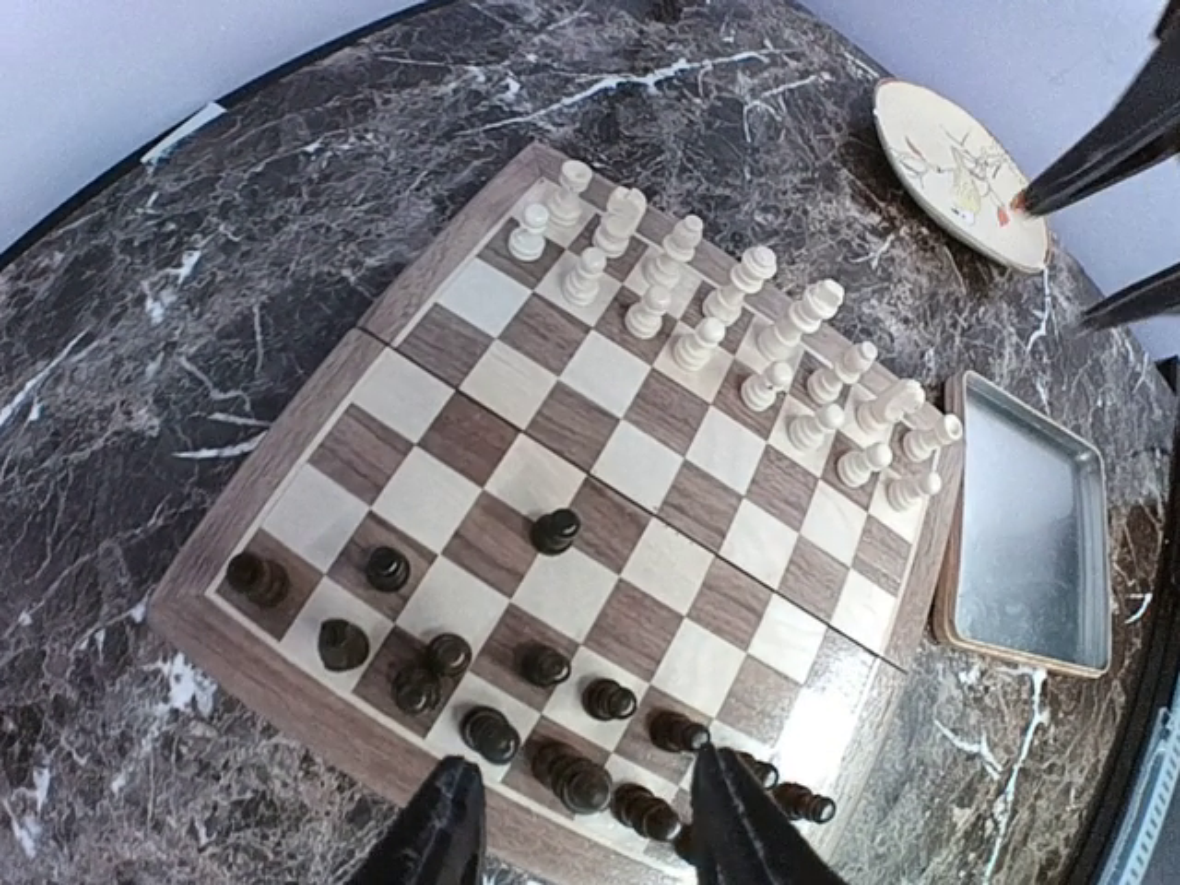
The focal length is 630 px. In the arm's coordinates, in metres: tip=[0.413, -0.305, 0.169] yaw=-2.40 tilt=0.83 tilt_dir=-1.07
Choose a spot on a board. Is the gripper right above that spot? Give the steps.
Board: pixel (485, 404)
Going straight down, the gripper lands at: (502, 730)
Error right in the picture ≈ -0.008 m
Error up in the picture ≈ 0.123 m
Picture right, in the arm's axes = (cos(yaw), sin(yaw)) = (cos(-2.40), sin(-2.40)) = (-0.737, -0.675)
Picture up, in the arm's axes = (-sin(yaw), cos(yaw)) = (0.675, -0.737)
Move = error right * picture right + error up * picture up = -0.008 * (-0.737, -0.675) + 0.123 * (0.675, -0.737) = (0.089, -0.085) m
Target = tip + move = (0.413, -0.305) + (0.089, -0.085) = (0.502, -0.390) m
Distance to move = sqrt(0.089^2 + (-0.085)^2) = 0.123 m
Lined up (within 0.02 m)? 0.123 >= 0.02, so no
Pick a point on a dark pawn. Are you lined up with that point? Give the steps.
Dark pawn: pixel (260, 579)
Going straight down, the gripper lands at: (502, 730)
Error right in the picture ≈ -0.080 m
Error up in the picture ≈ 0.044 m
Picture right, in the arm's axes = (cos(yaw), sin(yaw)) = (cos(-2.40), sin(-2.40)) = (-0.737, -0.675)
Picture up, in the arm's axes = (-sin(yaw), cos(yaw)) = (0.675, -0.737)
Move = error right * picture right + error up * picture up = -0.080 * (-0.737, -0.675) + 0.044 * (0.675, -0.737) = (0.089, 0.022) m
Target = tip + move = (0.413, -0.305) + (0.089, 0.022) = (0.502, -0.283) m
Distance to move = sqrt(0.089^2 + 0.022^2) = 0.092 m
Lined up (within 0.02 m)? 0.092 >= 0.02, so no
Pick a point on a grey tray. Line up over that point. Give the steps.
Grey tray: pixel (1022, 598)
Going straight down, the gripper lands at: (502, 730)
Error right in the picture ≈ 0.315 m
Error up in the picture ≈ 0.042 m
Picture right, in the arm's axes = (cos(yaw), sin(yaw)) = (cos(-2.40), sin(-2.40)) = (-0.737, -0.675)
Picture up, in the arm's axes = (-sin(yaw), cos(yaw)) = (0.675, -0.737)
Move = error right * picture right + error up * picture up = 0.315 * (-0.737, -0.675) + 0.042 * (0.675, -0.737) = (-0.204, -0.244) m
Target = tip + move = (0.413, -0.305) + (-0.204, -0.244) = (0.209, -0.549) m
Distance to move = sqrt((-0.204)^2 + (-0.244)^2) = 0.318 m
Lined up before moving (within 0.02 m)? 0.318 >= 0.02, so no
